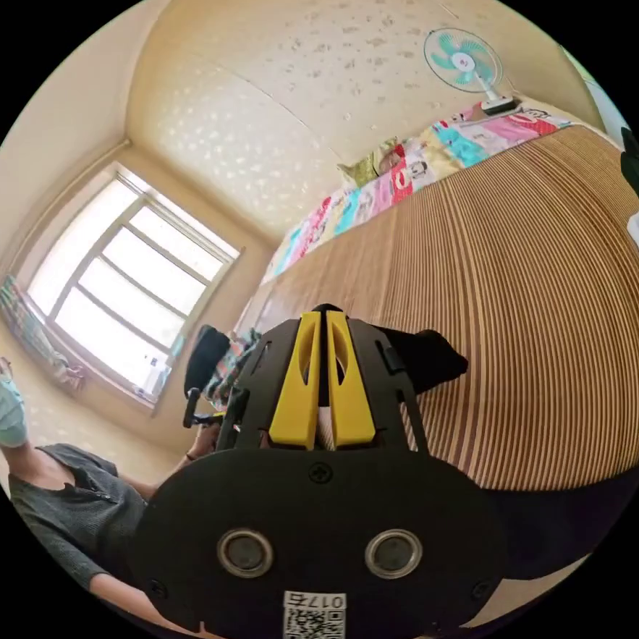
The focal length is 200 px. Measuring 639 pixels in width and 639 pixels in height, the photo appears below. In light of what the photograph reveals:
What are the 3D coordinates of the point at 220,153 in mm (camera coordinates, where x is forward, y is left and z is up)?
(1454, 974, 1615)

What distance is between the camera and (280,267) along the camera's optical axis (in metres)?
1.56

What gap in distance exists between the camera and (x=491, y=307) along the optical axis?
0.922ft

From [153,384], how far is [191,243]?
1677 mm

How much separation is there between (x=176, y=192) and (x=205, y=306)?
1462 millimetres

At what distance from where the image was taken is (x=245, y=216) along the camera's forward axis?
2.15 meters

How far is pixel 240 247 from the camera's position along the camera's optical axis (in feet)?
7.37

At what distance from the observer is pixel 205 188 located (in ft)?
6.16

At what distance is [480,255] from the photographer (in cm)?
33.6

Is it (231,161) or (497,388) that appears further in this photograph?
(231,161)

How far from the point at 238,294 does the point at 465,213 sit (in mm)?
2200

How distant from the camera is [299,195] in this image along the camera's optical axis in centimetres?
173.0

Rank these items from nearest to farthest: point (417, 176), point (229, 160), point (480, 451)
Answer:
point (480, 451) → point (417, 176) → point (229, 160)

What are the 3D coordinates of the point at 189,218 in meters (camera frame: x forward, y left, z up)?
(1.954, 1.546, 1.190)

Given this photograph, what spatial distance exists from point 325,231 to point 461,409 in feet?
3.86

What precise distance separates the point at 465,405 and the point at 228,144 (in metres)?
2.33

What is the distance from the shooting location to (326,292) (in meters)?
0.78

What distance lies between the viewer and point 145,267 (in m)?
1.76

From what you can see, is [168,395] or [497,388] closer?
[497,388]

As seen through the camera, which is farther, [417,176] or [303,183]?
[303,183]

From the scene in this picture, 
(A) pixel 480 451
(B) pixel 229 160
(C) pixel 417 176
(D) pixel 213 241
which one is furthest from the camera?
(D) pixel 213 241

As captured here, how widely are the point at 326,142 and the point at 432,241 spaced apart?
137.6cm

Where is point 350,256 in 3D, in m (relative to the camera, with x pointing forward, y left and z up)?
(0.783, -0.123, 0.250)
